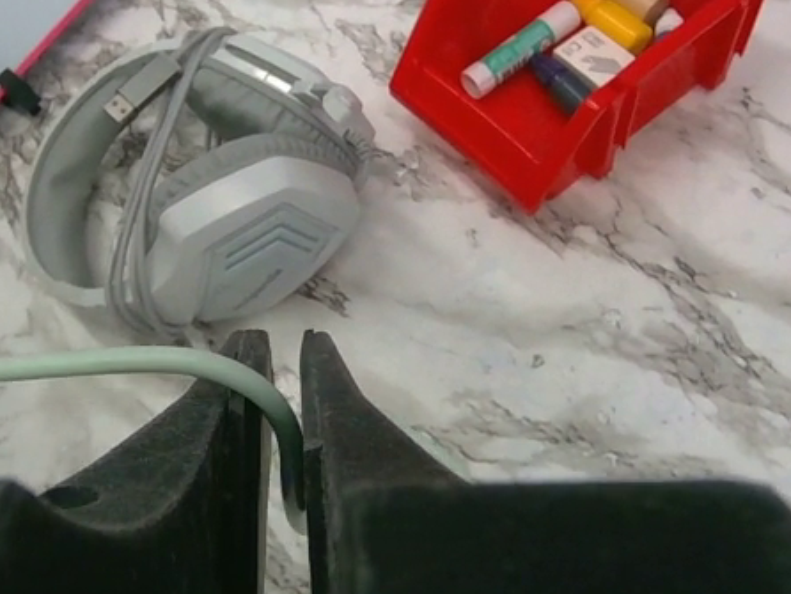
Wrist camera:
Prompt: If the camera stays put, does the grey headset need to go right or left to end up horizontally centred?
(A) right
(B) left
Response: (A)

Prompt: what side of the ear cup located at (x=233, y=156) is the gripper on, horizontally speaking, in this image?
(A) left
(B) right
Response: (B)

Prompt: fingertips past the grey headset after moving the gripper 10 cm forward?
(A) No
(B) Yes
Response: (A)

